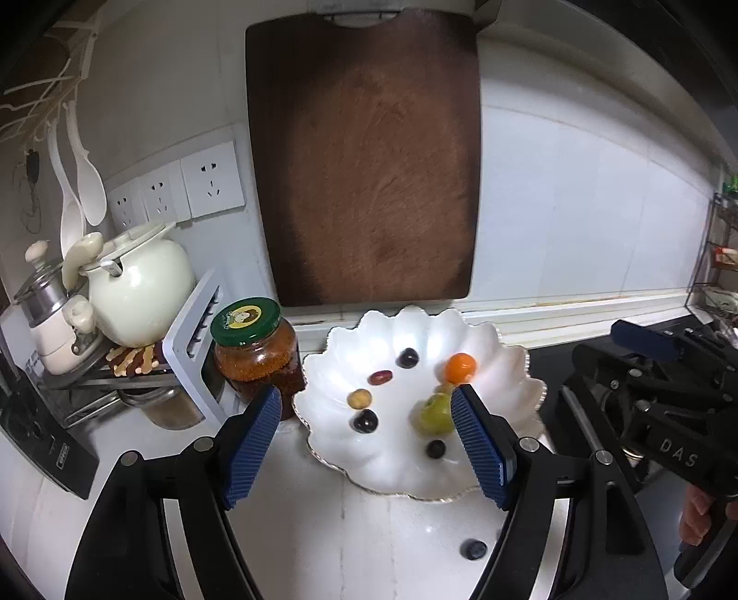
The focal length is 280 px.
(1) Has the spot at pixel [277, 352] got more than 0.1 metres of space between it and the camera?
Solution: Yes
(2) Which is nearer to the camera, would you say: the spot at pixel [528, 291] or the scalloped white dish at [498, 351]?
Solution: The scalloped white dish at [498, 351]
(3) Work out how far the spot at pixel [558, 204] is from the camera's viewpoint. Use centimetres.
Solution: 33.6 centimetres
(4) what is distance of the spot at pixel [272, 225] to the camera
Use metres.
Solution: 0.324 metres
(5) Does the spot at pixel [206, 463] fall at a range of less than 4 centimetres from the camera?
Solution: No
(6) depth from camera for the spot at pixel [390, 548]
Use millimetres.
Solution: 207 millimetres
